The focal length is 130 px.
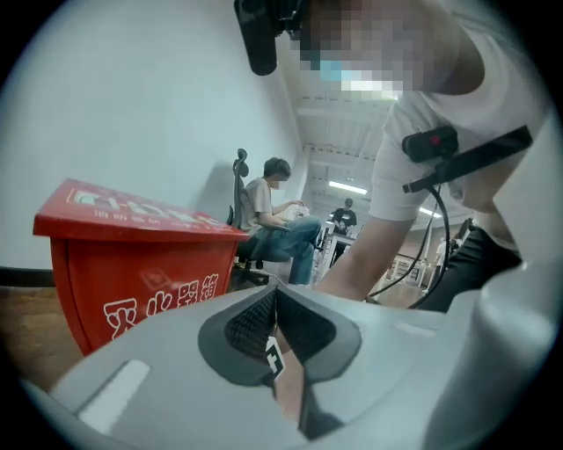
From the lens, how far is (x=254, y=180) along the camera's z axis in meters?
1.02

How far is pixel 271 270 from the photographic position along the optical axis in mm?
1560

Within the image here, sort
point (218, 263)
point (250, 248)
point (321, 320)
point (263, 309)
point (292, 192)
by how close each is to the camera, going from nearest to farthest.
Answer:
point (321, 320), point (263, 309), point (218, 263), point (250, 248), point (292, 192)

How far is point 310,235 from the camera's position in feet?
3.12

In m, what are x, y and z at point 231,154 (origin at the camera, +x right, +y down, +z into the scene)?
(-0.456, -0.653, 1.126)

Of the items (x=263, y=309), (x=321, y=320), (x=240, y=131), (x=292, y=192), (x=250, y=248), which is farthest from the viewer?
(x=292, y=192)

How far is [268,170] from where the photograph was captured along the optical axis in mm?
1120

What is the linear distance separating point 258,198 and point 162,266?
0.83 m

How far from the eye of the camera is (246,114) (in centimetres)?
111.3

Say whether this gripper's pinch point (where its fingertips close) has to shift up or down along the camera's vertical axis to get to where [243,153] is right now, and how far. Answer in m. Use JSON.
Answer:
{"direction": "up", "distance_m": 0.643}

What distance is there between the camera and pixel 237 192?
3.082ft

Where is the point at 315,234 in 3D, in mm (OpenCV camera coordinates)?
(261, 80, 969)

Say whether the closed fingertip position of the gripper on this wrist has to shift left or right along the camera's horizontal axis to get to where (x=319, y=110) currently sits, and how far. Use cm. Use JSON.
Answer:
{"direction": "right", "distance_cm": 63.6}

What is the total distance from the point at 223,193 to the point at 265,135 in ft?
3.16

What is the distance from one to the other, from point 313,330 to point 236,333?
1.76 inches

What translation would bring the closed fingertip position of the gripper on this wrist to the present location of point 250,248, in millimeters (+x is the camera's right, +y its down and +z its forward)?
(-218, 120, 796)

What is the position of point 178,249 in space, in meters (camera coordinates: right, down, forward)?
(-0.151, 0.038, 0.167)

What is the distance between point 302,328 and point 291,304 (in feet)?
0.06

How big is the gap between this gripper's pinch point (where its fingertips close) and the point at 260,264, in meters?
1.01

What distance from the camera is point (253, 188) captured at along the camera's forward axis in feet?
3.18

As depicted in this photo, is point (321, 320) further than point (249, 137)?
No

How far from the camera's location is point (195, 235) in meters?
0.18

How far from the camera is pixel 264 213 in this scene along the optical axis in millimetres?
929

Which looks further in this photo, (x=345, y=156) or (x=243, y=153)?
(x=345, y=156)

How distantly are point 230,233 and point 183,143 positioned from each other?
903 millimetres

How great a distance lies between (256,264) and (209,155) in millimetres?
979

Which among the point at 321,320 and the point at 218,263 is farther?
the point at 218,263
